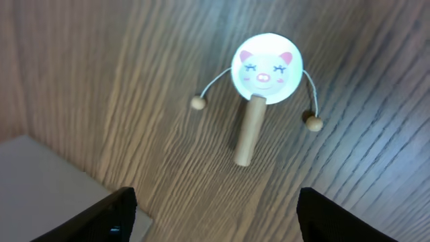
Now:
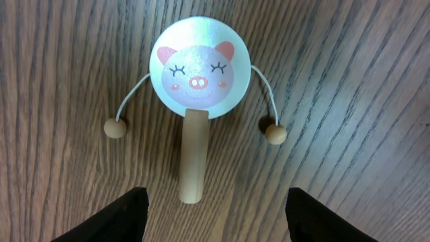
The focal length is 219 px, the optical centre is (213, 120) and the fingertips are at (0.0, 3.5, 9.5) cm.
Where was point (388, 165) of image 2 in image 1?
[409, 166]
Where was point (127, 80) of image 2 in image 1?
[213, 71]
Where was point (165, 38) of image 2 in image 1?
[246, 45]
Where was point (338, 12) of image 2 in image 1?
[374, 39]
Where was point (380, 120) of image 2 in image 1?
[405, 126]
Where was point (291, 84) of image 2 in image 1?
[331, 88]
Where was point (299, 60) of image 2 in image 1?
[340, 71]
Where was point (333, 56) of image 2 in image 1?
[367, 71]
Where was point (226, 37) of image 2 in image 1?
[288, 49]
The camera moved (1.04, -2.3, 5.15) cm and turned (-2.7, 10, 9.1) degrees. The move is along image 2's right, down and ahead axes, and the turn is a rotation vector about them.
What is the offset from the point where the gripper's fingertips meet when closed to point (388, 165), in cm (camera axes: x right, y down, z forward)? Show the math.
Same point in image 1: (409, 166)
Lens distortion: small
Corrected for the turn = (409, 166) rotated by (2.7, -10, -9.1) degrees = (351, 126)
Disparity in y = 126 - 165 = -39 px
Pixels from centre = 126 - 120 = 6 px
Depth = (focal length · move down - pixels from centre · move ahead) / disparity = (219 · (-2.3) - 6 · 5.15) / (-39) = (-503.7 - 30.9) / (-39) = -534.6 / (-39) = 13.7 cm
Right of the camera ≈ 11.1 cm
Down from the camera ≈ 2.9 cm
From the fingertips = (right, down, depth) - fingertips = (11.1, 2.9, 13.7) - (0.0, 3.5, 9.5) = (11.1, -0.6, 4.2) cm
Between the fingers? no
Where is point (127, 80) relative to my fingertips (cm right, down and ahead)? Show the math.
Same point in image 1: (213, 71)
Lens distortion: small
Corrected for the turn = (213, 71) rotated by (2.7, -10, -9.1) degrees = (165, 63)
Disparity in x = 165 - 127 = 38 px
Pixels from centre = 165 - 213 = -48 px
Depth = (focal length · move right - pixels from centre · move ahead) / disparity = (219 · 1.04 - (-48) · 5.15) / 38 = (227.76 - (-247.2)) / 38 = 474.96 / 38 = 12.5 cm
Right of the camera = (x - centre x) · depth / focal length = (127 - 213) · 12.5 / 219 = -4.9 cm
Down from the camera = (y - centre y) · depth / focal length = (80 - 120) · 12.5 / 219 = -2.3 cm
From the fingertips = (right, down, depth) - fingertips = (-4.9, -2.3, 12.5) - (0.0, 3.5, 9.5) = (-4.9, -5.8, 3.0) cm
Between the fingers? no
